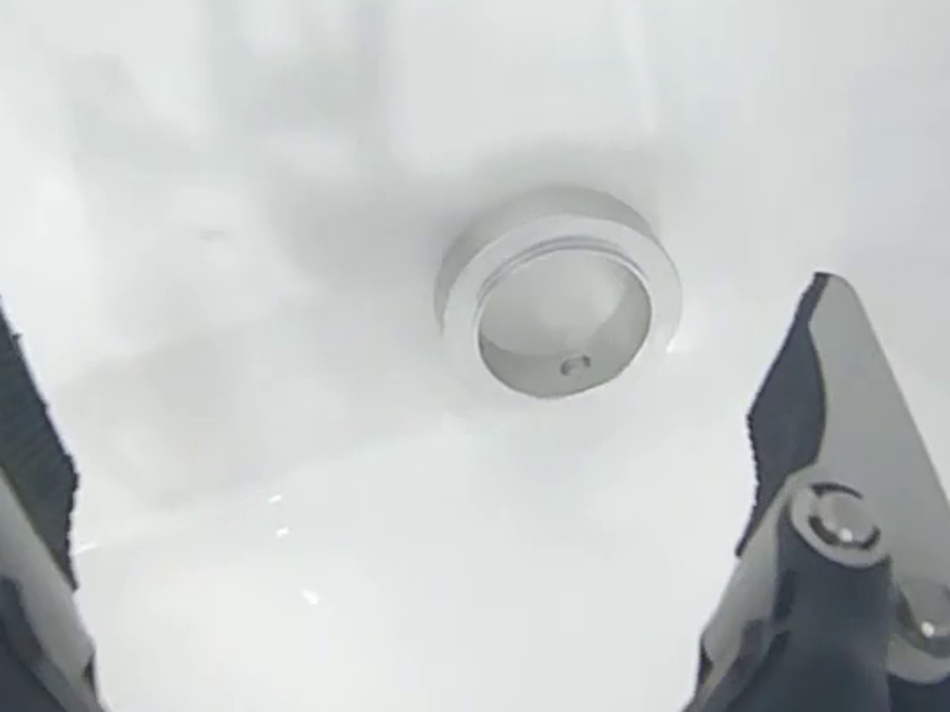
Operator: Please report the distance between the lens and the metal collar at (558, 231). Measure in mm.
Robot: About 164 millimetres from the camera.
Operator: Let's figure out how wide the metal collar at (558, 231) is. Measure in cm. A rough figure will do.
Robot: Just about 5 centimetres.
